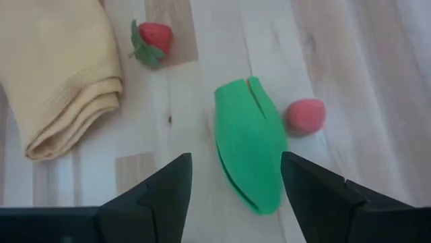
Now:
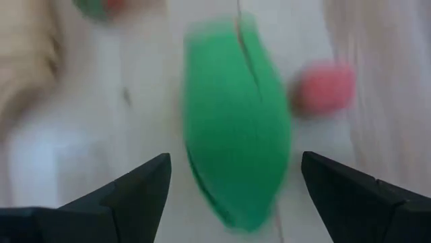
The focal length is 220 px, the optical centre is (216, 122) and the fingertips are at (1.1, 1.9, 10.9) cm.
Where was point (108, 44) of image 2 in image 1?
[158, 83]
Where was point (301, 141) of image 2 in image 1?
[291, 148]
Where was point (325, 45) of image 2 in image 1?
[308, 86]
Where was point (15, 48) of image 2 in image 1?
[101, 89]
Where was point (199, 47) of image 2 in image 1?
[223, 95]
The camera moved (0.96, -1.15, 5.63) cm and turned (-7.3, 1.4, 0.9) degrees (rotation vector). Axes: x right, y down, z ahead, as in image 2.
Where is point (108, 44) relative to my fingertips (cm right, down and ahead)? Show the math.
In image 1: (158, 83)
Lens distortion: small
Corrected for the turn = (158, 83) rotated by (7.3, -1.4, -0.9) degrees = (149, 54)
Parallax in x = 149 - 108 = 41 px
Pixels from centre = 149 - 216 = -67 px
Depth = (focal length × move right - pixels from centre × move ahead) / parallax = (220 × 0.96 - (-67) × 5.63) / 41 = (211.2 - (-377.21)) / 41 = 588.41 / 41 = 14.4 cm
Right of the camera ≈ -7.1 cm
Down from the camera ≈ -5.2 cm
Offset = (right, down, depth) - fingertips = (-7.1, -5.2, 14.4) - (1.1, 1.9, 10.9) = (-8.2, -7.1, 3.5) cm
Would closing now pinch that exact spot? no
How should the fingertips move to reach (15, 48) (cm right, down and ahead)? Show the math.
In image 1: (101, 89)
Lens distortion: small
Corrected for the turn = (101, 89) rotated by (7.3, -1.4, -0.9) degrees = (90, 61)
Parallax in x = 90 - 15 = 75 px
Pixels from centre = 90 - 216 = -126 px
Depth = (focal length × move right - pixels from centre × move ahead) / parallax = (220 × 0.96 - (-126) × 5.63) / 75 = (211.2 - (-709.38)) / 75 = 920.58 / 75 = 12.3 cm
Right of the camera ≈ -11.4 cm
Down from the camera ≈ -4.2 cm
Offset = (right, down, depth) - fingertips = (-11.4, -4.2, 12.3) - (1.1, 1.9, 10.9) = (-12.5, -6.1, 1.4) cm
Would closing now pinch that exact spot? no
